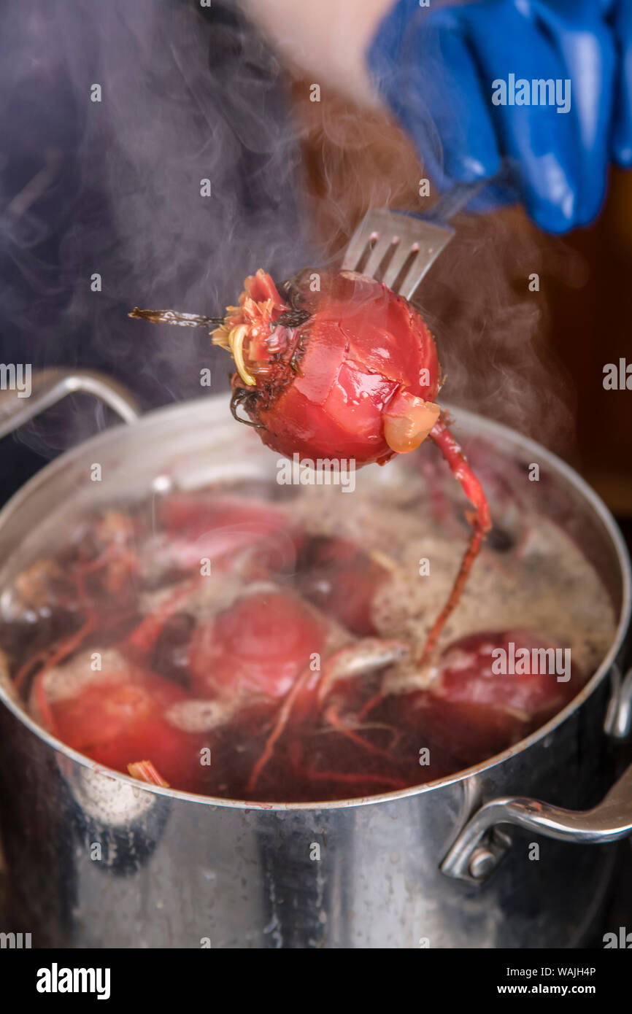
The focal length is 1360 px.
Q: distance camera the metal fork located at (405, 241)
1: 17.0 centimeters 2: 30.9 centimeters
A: 2: 30.9 centimeters
